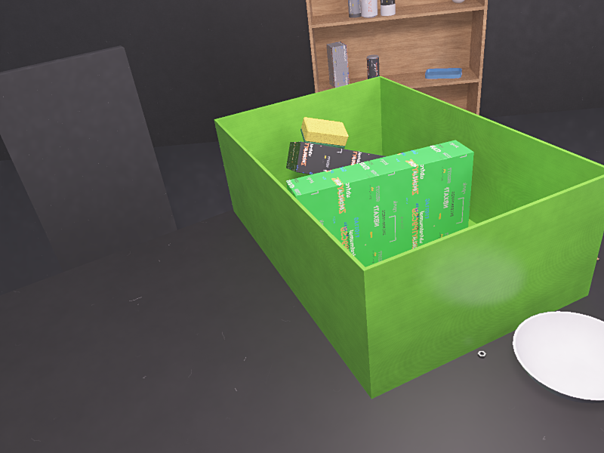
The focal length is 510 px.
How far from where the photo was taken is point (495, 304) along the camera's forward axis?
0.713 meters

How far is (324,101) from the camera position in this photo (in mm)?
1130

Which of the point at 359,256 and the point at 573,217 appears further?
the point at 359,256

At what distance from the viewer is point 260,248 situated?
1.024m

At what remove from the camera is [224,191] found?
2896 mm

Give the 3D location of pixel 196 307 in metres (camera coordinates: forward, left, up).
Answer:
(0.893, 0.185, -0.142)

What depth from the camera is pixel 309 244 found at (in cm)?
72.3

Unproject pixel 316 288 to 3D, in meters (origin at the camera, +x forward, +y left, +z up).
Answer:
(0.761, -0.022, -0.092)

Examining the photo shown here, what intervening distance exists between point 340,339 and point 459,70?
1.919 m

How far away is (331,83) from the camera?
235.5 centimetres

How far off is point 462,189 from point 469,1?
159.6 cm

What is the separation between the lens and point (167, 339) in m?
0.834

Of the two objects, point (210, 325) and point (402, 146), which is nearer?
point (210, 325)

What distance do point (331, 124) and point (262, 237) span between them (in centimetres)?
28.2

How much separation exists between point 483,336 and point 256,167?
0.444m

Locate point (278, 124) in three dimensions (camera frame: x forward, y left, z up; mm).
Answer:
(1108, 50, 223)

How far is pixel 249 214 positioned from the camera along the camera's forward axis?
1.023 metres

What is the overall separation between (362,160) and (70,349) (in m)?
0.598

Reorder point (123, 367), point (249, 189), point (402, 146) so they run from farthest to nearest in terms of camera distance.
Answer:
1. point (402, 146)
2. point (249, 189)
3. point (123, 367)

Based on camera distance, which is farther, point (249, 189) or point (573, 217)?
point (249, 189)

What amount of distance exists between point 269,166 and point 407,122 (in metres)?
0.318

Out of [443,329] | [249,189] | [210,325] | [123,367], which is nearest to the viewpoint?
[443,329]

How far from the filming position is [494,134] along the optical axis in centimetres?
88.3
